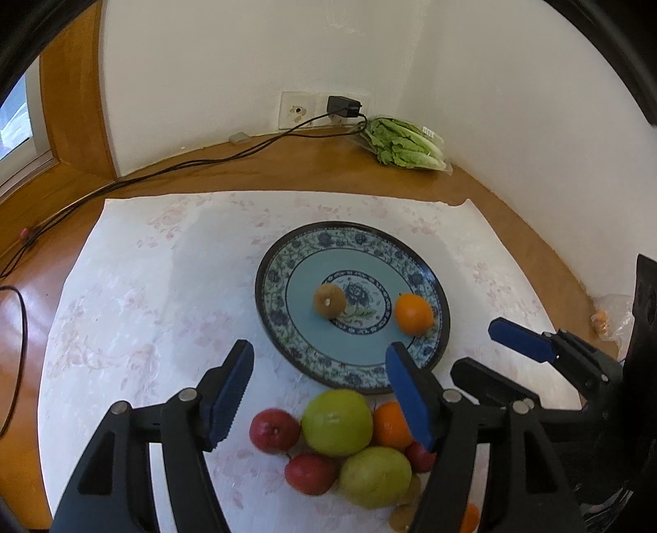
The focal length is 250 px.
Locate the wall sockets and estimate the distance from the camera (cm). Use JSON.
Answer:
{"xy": [320, 109], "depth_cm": 46.9}

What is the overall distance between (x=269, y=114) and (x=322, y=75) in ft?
0.501

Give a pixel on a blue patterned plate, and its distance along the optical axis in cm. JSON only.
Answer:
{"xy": [288, 263], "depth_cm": 22.9}

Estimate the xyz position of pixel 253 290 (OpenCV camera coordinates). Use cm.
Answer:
(-5.7, 0.6, 21.5)

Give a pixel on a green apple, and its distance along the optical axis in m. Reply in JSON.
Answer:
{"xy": [337, 422], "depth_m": 0.125}

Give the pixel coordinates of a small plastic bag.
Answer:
[612,312]

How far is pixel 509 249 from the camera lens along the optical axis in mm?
371

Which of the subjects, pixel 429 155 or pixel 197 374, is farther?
pixel 429 155

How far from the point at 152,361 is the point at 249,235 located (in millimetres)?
158

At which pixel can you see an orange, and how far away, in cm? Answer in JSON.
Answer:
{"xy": [414, 314], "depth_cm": 19.4}

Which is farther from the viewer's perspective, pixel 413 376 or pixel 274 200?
pixel 274 200

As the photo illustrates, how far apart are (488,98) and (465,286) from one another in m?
0.561

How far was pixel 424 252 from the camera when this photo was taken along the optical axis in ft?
0.953

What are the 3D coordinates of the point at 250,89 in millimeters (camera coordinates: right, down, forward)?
(-126, -356, 352)

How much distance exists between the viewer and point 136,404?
13.3 cm

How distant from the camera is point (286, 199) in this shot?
12.28 inches

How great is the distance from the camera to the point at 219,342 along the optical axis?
18.0 cm

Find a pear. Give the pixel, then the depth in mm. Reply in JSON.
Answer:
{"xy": [375, 477], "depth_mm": 106}

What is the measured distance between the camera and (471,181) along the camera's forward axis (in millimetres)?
533

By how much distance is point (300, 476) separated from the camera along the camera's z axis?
113 mm

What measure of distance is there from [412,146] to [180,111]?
439mm

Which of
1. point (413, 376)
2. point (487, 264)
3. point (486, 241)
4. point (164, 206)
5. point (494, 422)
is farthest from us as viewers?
point (486, 241)

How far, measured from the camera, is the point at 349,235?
26.5cm
